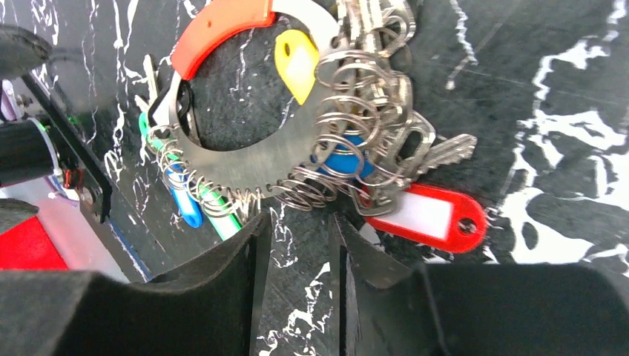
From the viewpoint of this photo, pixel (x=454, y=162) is 11.2 cm away.
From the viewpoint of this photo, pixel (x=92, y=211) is 36.2 cm away.
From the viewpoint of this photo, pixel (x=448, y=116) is 10.8 cm away.
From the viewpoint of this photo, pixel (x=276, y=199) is 17.4 cm away.
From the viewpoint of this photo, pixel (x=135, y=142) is 24.9 cm away.
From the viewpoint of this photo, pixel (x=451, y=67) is 10.2 cm away.
